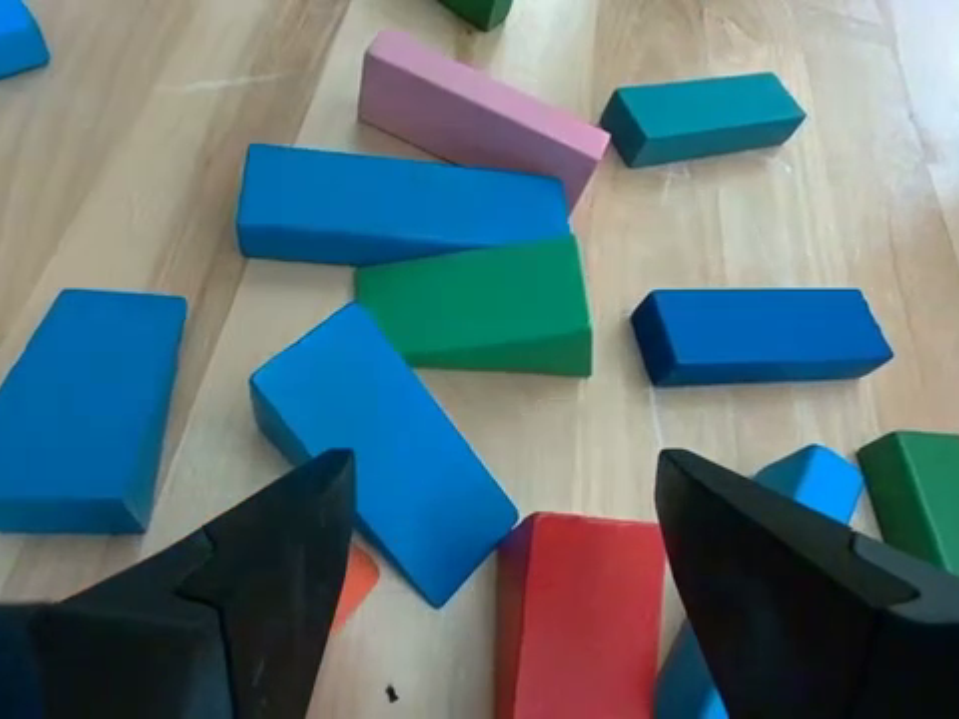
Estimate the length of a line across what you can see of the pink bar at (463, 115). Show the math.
True size: about 7.3 cm
Opposite edges: (362, 67), (589, 176)
Size in pixels = sqrt((589 - 362)^2 + (176 - 67)^2) = 252 px
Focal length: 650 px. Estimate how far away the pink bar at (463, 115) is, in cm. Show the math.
Depth = focal length * true size / size in pixels = 650 * 7.3 / 252 = 18.8 cm
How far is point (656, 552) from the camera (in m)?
0.130
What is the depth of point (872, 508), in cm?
17.5
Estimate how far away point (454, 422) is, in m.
0.162
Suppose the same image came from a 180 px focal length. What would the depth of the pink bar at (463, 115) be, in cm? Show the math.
Depth = focal length * true size / size in pixels = 180 * 7.3 / 252 = 5.2 cm
